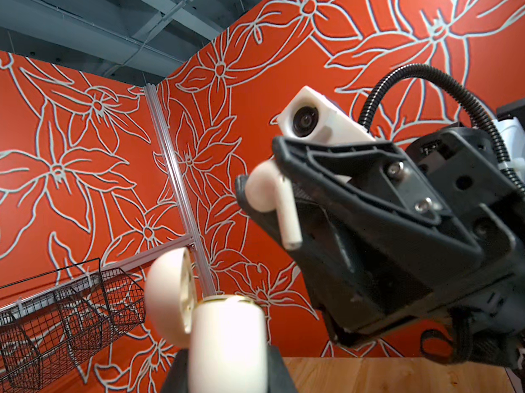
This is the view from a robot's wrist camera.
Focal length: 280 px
If the lid were knocked directly away from the earbud at column 269, row 194, would it slide toward the right or left edge of the picture?

left

If the picture were rotated 270 degrees clockwise, would the lid appear below or above the earbud at column 269, row 194?

below

